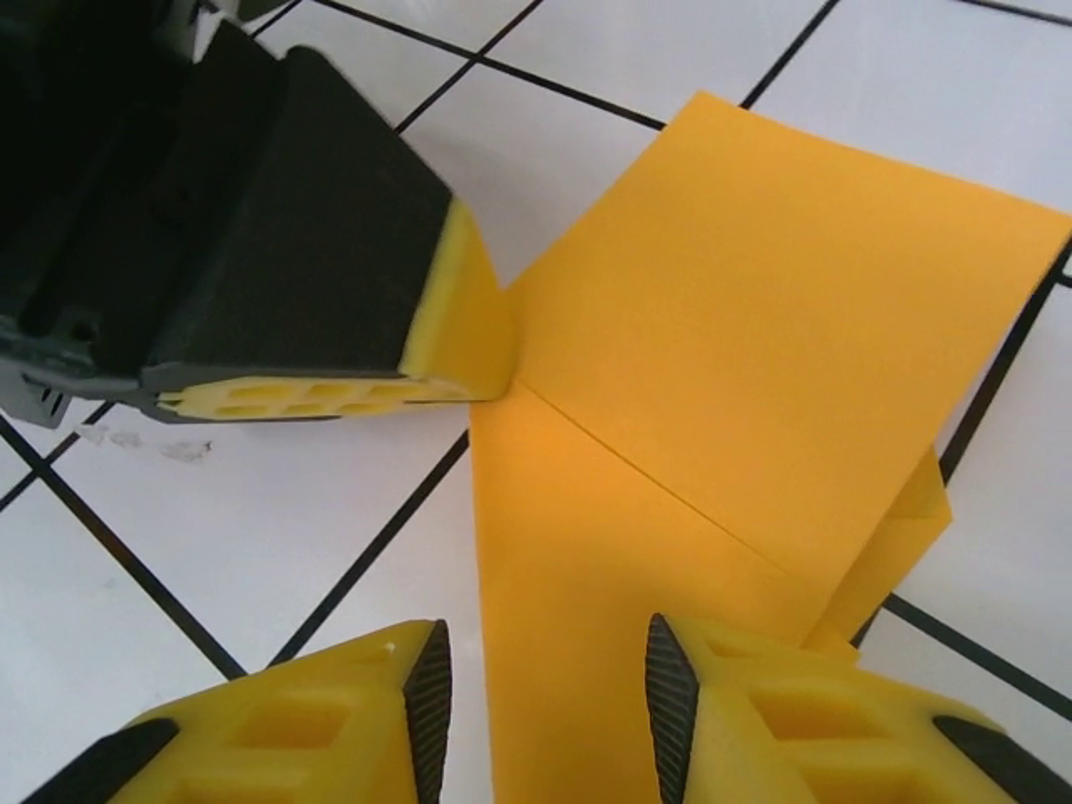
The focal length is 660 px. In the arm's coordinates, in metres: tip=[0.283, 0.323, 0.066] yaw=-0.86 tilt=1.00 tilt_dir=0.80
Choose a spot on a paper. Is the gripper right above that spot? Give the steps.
Paper: at (757, 330)
Spot straight below the gripper: (578, 692)
Error right in the picture ≈ 0.045 m
Error up in the picture ≈ 0.074 m
Picture right, in the arm's axes = (cos(yaw), sin(yaw)) = (cos(-0.86), sin(-0.86)) = (0.652, -0.758)
Picture up, in the arm's axes = (-sin(yaw), cos(yaw)) = (0.758, 0.652)
Move = error right × picture right + error up × picture up = 0.045 × (0.652, -0.758) + 0.074 × (0.758, 0.652) = (0.085, 0.014) m
New position = tip + move = (0.283, 0.323) + (0.085, 0.014) = (0.368, 0.337) m
Length of the move = √(0.085² + 0.014²) = 0.086 m
Lined up (within 0.02 m)? 0.086 ≥ 0.02, so no
